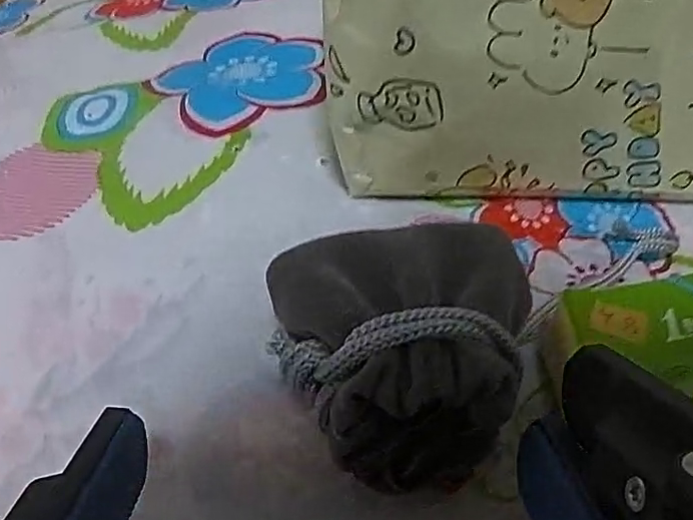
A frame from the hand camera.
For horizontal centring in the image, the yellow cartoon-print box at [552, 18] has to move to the left.
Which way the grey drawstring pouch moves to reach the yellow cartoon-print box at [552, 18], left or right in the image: right.
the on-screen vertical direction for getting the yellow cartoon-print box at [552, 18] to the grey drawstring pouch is down
